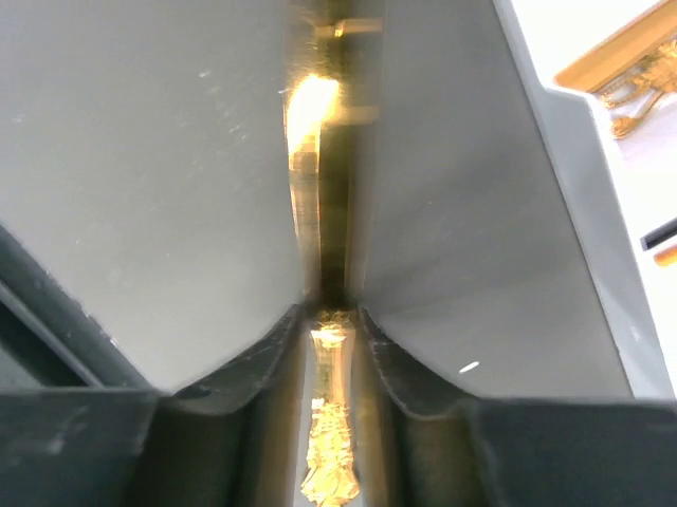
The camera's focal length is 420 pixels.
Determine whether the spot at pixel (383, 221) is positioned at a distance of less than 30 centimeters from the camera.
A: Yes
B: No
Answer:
A
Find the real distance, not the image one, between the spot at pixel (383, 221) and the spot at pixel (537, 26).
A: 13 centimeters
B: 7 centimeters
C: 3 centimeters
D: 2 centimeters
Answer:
B
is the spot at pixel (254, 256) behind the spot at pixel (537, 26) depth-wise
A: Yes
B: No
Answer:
A
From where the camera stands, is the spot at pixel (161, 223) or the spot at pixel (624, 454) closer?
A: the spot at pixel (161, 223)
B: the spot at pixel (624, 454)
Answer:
B
